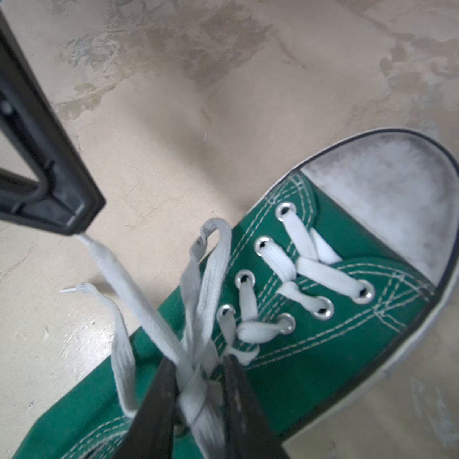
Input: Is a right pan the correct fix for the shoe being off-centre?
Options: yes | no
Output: yes
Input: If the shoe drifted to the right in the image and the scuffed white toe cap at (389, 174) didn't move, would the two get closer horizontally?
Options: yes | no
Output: yes
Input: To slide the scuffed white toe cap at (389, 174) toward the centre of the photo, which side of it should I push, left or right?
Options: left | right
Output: right
